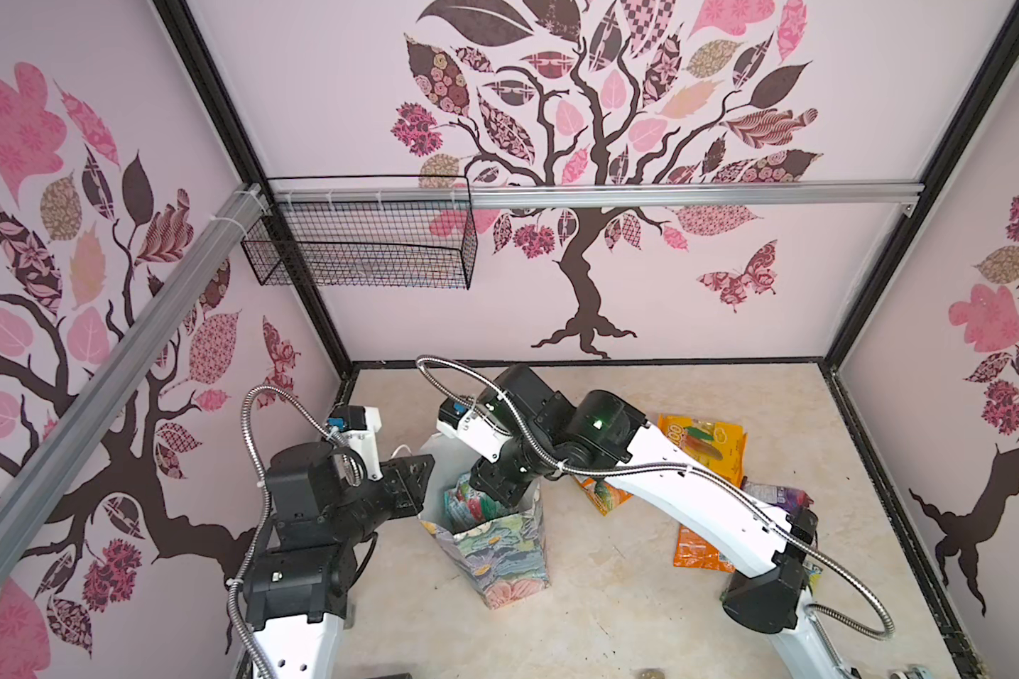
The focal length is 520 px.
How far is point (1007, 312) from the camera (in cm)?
79.3
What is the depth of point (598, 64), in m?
0.80
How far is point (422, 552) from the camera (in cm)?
93.1
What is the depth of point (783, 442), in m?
1.09
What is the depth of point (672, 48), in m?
0.78
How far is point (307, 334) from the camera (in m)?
1.11
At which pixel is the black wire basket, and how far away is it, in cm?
(327, 228), 95.6 cm
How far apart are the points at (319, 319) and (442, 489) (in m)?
0.54
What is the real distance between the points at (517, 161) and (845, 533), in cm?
90.4
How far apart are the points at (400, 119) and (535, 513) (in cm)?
67.6
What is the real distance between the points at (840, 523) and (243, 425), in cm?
96.8
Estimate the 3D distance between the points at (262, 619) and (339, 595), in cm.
6.2
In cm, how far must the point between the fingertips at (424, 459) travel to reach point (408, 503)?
11.0
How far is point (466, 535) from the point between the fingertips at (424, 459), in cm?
12.0
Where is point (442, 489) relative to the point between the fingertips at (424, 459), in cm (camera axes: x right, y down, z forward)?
-0.8, 5.9, 12.6
